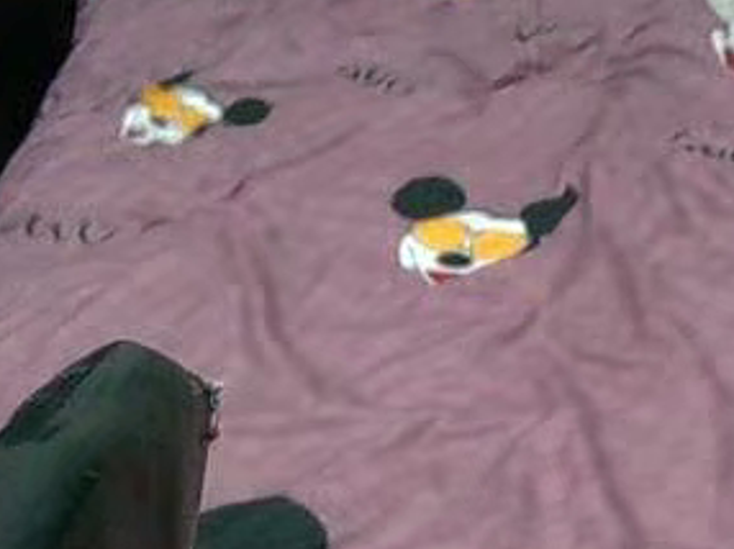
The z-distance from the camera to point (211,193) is 84.3 cm.
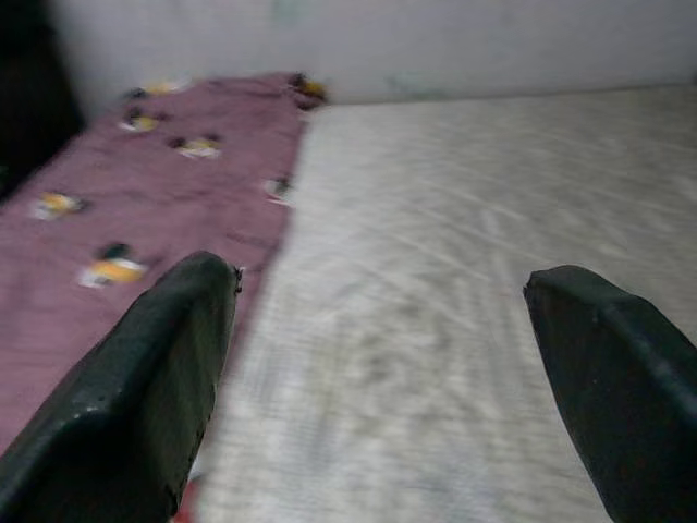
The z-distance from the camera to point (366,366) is 57.4 cm.
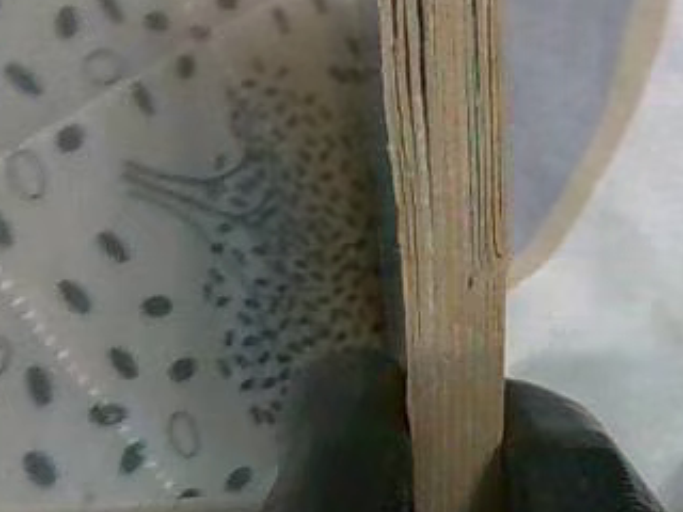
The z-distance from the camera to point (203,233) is 22.0 cm.
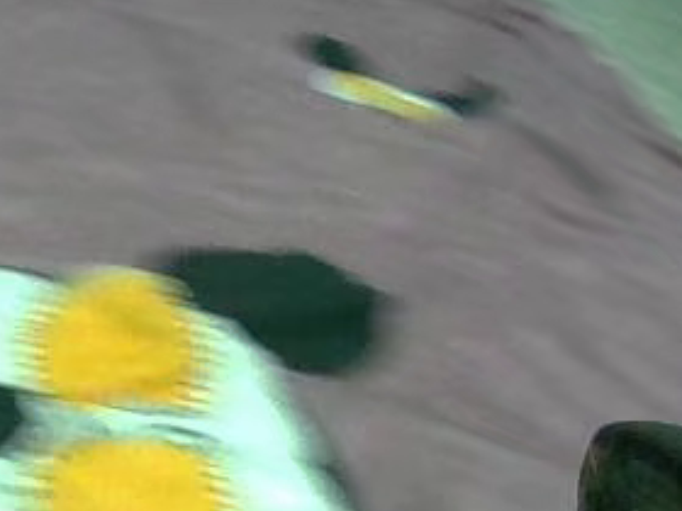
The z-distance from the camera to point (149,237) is 43.6 cm.
